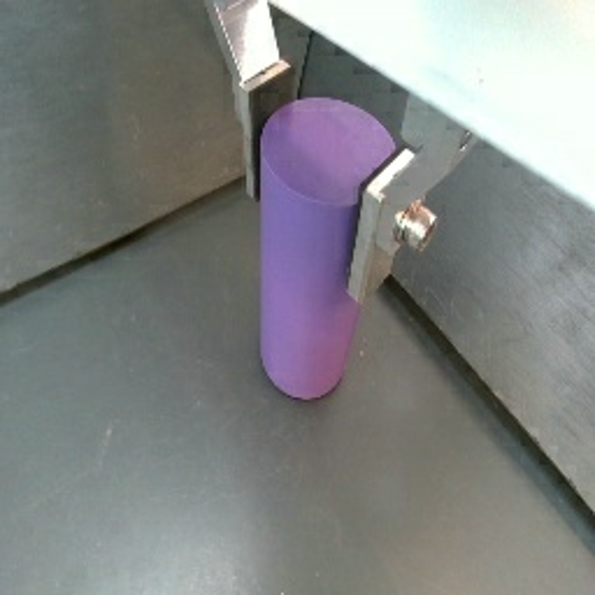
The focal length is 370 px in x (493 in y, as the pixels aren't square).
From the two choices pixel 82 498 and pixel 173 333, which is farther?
pixel 173 333

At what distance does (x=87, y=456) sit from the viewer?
0.174 metres

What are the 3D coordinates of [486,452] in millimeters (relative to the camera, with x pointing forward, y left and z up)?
(192, -104, -61)

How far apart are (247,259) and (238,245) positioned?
1.1 cm

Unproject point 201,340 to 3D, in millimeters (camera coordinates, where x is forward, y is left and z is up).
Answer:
(210, 52, -17)

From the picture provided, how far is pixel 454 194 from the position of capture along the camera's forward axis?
0.712 ft

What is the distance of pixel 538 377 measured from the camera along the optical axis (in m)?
0.186

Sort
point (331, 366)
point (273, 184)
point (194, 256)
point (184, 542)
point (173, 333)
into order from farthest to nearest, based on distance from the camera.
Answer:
point (194, 256), point (173, 333), point (331, 366), point (184, 542), point (273, 184)

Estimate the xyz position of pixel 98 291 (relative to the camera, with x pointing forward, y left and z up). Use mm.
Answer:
(220, 117, 4)

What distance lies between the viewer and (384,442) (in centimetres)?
19.0

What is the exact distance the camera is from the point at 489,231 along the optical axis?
20.5cm

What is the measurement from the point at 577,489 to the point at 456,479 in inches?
2.14

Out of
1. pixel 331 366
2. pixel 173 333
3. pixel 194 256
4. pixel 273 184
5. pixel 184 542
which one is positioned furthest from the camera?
pixel 194 256

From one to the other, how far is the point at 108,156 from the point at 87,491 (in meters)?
0.147

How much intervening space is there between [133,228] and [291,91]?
5.41 inches

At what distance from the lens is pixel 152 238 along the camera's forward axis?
24.4cm

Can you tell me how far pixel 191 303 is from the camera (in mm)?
222

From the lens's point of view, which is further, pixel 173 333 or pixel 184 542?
pixel 173 333

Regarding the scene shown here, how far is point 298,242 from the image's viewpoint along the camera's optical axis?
13.5cm

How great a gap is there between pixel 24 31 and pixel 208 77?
0.103 meters

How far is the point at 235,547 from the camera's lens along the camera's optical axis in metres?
0.161

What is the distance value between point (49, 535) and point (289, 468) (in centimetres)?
10.8

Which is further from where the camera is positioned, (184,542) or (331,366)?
(331,366)
